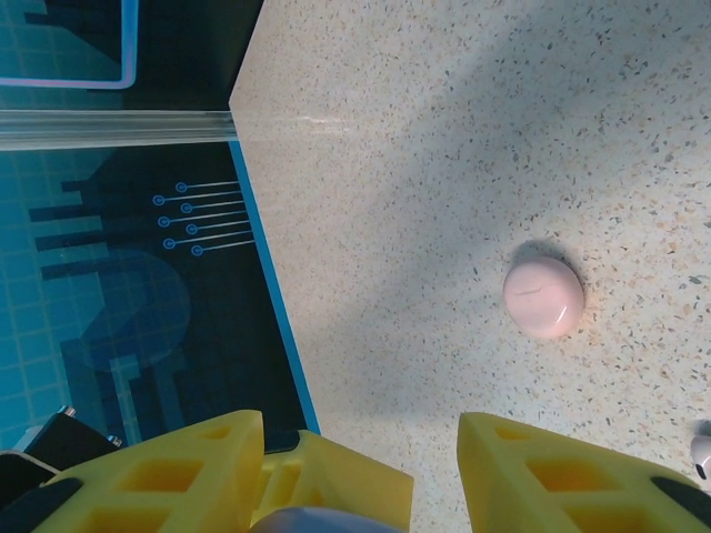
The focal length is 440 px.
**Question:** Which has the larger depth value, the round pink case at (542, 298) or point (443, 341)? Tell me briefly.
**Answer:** Point (443, 341).

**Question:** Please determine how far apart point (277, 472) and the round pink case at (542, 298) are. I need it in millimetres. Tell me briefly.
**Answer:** Roughly 192 millimetres.

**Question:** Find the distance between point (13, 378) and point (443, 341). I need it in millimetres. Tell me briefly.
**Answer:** Close to 552 millimetres.

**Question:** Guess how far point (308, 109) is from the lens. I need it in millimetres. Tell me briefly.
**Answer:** Depth: 485 millimetres.

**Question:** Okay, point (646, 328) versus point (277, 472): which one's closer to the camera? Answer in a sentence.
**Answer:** Point (277, 472) is closest.

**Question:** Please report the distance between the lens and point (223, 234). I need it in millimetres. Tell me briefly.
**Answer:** Approximately 729 millimetres.

